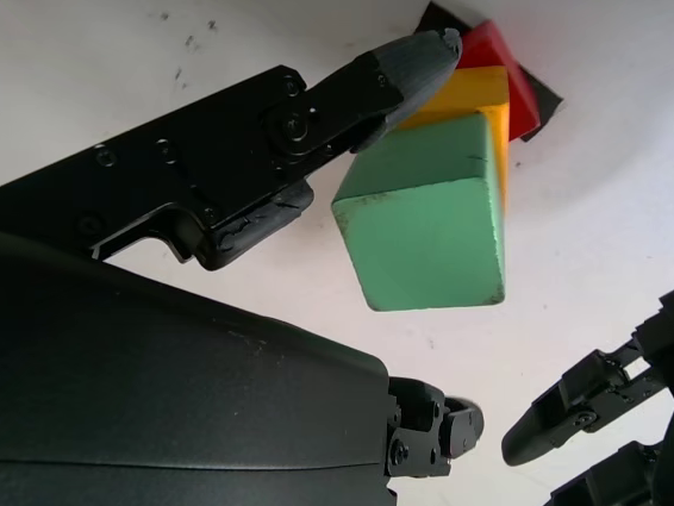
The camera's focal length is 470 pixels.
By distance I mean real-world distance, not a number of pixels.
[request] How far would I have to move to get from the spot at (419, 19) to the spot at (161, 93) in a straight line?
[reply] about 17.2 cm
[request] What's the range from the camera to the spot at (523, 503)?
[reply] about 43.3 cm
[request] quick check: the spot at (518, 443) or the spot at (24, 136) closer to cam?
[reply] the spot at (518, 443)
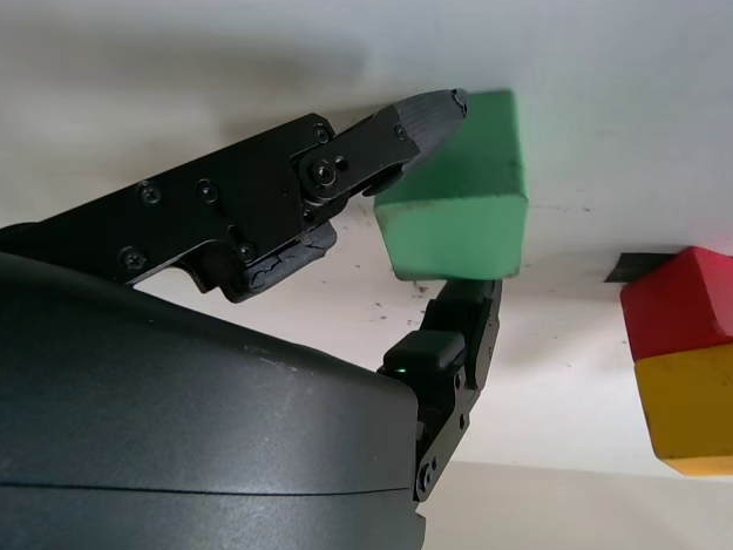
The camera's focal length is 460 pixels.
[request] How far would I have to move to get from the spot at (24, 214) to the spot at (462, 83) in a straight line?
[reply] about 23.8 cm
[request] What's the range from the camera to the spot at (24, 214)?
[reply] about 25.0 cm
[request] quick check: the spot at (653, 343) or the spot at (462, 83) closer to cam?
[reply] the spot at (462, 83)
